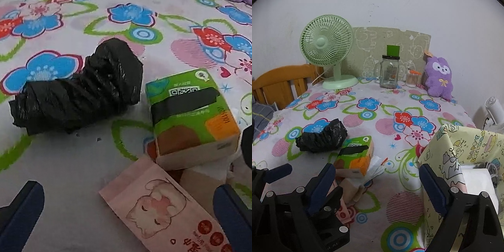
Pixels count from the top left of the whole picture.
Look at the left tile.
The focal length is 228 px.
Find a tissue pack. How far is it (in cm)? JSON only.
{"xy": [190, 117], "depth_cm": 14.4}
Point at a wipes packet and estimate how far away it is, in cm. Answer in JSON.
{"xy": [172, 228], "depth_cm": 11.9}
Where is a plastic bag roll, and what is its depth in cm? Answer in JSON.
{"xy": [81, 92], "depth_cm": 16.2}
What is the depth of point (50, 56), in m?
0.23
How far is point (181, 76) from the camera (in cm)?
17.2
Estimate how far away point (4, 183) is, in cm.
13.8
